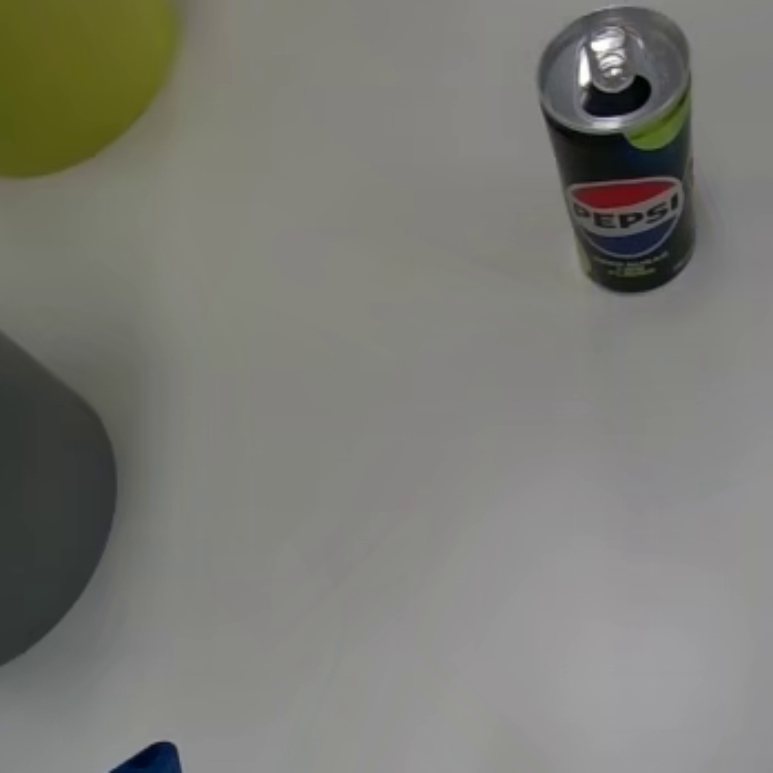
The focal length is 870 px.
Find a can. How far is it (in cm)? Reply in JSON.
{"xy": [614, 105], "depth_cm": 29.3}
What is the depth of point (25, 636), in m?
0.382
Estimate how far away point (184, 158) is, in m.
0.461
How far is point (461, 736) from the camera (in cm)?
33.7
